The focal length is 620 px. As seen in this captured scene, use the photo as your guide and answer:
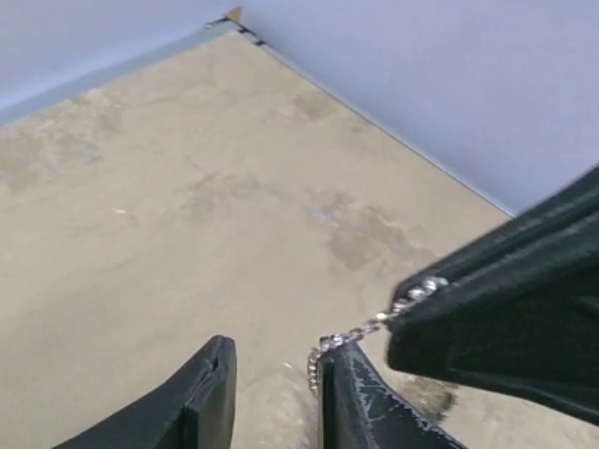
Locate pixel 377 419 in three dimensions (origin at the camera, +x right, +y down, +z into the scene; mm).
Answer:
(12, 29, 91)

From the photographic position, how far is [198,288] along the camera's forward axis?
0.484 meters

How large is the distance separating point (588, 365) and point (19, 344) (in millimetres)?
396

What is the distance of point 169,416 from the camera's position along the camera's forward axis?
0.092 metres

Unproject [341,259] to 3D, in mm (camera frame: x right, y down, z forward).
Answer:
(36, 30, 535)

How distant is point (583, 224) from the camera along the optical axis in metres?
0.105

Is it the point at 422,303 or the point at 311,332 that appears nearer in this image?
the point at 422,303

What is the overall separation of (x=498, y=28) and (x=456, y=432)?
1.256ft

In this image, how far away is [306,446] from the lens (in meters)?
0.414

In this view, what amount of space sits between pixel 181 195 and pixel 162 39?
0.255 metres

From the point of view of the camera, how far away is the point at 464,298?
0.364ft

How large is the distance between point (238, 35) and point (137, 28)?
0.119 metres

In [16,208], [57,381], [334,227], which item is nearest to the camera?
[57,381]

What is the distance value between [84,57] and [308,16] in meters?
0.262

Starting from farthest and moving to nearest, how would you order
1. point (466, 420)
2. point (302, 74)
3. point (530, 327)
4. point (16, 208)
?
point (302, 74), point (16, 208), point (466, 420), point (530, 327)

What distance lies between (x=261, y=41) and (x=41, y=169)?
1.135 ft

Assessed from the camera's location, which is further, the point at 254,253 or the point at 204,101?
the point at 204,101

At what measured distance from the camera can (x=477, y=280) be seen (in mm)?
112

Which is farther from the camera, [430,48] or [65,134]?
[430,48]

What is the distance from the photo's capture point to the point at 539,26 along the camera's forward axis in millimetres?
572

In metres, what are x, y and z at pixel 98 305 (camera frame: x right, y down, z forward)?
(-0.146, 0.059, 0.455)

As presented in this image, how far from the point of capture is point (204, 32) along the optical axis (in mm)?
742

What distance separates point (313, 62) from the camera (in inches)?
30.26
